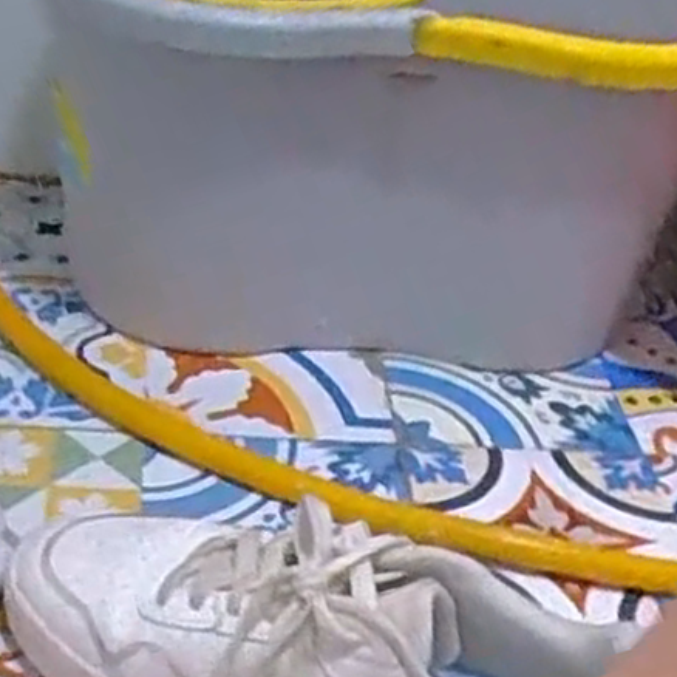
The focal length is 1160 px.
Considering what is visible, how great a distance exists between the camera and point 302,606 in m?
0.433

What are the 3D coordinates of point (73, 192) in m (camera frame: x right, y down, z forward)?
(-0.155, -0.085, 0.677)

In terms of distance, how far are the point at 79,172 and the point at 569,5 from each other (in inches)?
13.78

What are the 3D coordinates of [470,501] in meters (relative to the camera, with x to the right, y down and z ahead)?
(0.073, 0.091, 0.649)

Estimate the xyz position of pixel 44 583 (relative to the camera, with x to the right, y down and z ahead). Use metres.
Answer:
(-0.129, 0.107, 0.499)

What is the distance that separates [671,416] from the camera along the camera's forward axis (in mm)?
737

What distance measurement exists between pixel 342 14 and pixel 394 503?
0.255 meters

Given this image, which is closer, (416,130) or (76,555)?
(76,555)

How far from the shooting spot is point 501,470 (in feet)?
2.215

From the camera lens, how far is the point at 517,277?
0.707 metres

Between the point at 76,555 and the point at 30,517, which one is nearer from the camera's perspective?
the point at 76,555

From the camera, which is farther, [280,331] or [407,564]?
[280,331]

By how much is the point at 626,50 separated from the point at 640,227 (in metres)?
0.138

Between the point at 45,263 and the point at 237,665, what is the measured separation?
40.8 cm

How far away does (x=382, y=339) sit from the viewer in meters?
0.728

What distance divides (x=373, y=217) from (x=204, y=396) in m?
0.147

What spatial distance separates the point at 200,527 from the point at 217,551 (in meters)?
0.023

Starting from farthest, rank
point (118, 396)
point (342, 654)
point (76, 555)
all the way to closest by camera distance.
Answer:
point (118, 396), point (76, 555), point (342, 654)

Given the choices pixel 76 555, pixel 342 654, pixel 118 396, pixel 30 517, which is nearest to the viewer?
pixel 342 654

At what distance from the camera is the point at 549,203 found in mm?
680

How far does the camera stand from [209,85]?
58.4cm

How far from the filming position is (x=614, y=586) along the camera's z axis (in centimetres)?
60.6

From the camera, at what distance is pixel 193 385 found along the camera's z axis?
70.1 centimetres
